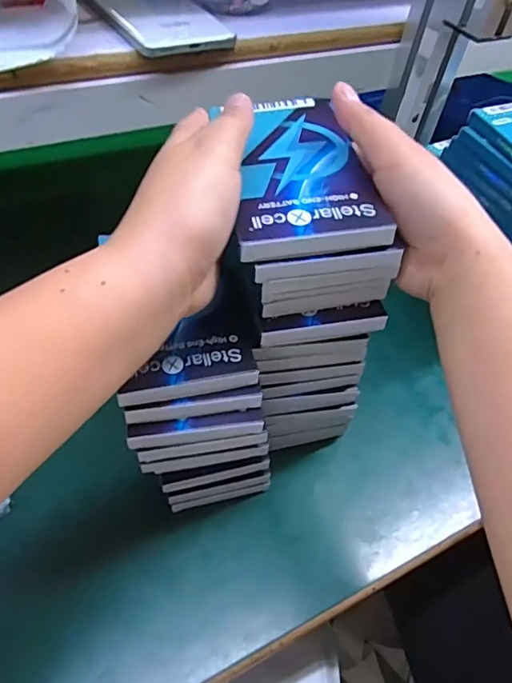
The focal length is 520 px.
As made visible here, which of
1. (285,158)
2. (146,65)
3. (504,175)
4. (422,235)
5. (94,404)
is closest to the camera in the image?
(94,404)

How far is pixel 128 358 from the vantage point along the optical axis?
22.1 centimetres

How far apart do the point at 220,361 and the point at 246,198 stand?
8.9 cm

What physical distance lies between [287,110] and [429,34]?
0.618 ft

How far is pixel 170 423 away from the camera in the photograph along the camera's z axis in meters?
0.293

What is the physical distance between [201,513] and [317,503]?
0.091 m

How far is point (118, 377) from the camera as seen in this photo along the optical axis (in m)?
0.224

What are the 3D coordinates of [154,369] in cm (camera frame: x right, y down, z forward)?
(-5.5, 1.5, 28.1)

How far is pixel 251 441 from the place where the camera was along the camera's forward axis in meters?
0.311

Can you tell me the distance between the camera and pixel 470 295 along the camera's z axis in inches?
9.73

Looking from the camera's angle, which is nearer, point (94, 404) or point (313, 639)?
point (94, 404)

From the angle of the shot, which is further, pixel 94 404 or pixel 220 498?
pixel 220 498

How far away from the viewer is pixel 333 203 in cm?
26.0

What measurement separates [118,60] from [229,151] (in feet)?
0.604

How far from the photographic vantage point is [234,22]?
40.5cm

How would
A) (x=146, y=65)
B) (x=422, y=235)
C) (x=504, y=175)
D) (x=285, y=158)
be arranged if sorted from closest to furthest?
1. (x=422, y=235)
2. (x=285, y=158)
3. (x=146, y=65)
4. (x=504, y=175)

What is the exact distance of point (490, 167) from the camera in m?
0.461

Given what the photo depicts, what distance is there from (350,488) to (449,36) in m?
0.375

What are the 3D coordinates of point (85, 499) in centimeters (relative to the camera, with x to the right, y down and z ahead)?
(-12.6, 11.7, 38.2)

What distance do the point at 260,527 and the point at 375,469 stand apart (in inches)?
4.26

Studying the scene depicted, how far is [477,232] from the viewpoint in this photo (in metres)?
0.245

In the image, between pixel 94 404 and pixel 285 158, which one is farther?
pixel 285 158

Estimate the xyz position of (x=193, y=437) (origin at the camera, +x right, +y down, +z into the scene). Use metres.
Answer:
(-0.036, 0.055, 0.300)
